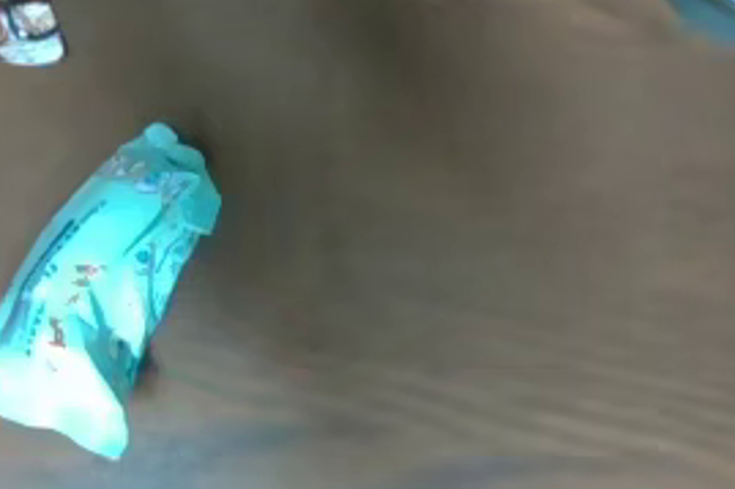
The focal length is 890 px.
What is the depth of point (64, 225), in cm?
30.8
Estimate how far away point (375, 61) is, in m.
0.38
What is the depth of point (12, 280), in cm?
34.3
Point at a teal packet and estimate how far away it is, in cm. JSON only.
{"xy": [75, 320], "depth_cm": 29.1}
